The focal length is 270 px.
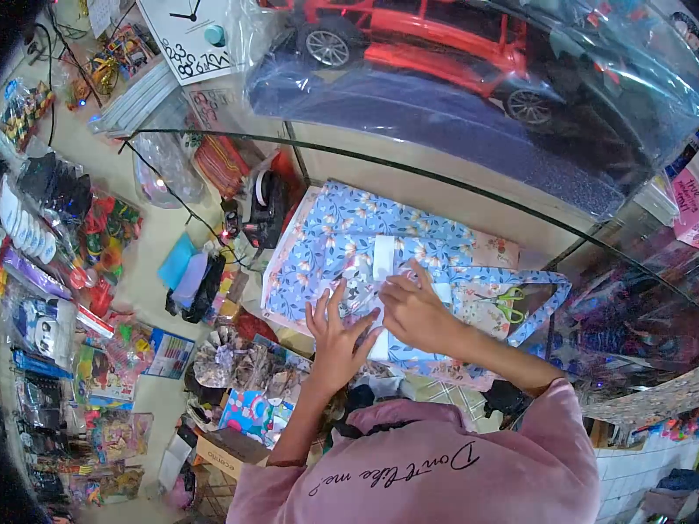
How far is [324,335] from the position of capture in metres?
0.37

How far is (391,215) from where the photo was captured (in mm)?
575

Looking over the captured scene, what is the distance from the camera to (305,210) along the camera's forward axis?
60.1 cm

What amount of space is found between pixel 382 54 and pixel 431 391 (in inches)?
58.89

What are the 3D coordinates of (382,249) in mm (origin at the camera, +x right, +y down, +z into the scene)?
(56, -21, 458)

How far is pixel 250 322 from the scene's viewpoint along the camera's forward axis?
4.277 feet

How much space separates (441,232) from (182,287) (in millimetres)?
1033

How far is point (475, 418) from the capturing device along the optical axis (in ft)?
3.94

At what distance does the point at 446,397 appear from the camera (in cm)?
125.9

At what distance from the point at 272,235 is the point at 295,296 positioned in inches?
5.67

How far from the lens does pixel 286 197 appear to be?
59.1 centimetres

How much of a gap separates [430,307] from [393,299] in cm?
6.1

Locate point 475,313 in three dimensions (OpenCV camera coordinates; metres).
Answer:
(0.248, 0.104, 0.484)

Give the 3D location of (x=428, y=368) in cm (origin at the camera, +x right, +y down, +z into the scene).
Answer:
(14.9, 20.6, 47.4)

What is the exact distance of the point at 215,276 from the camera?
1.02 metres

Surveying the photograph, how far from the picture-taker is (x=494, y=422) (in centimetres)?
114.0
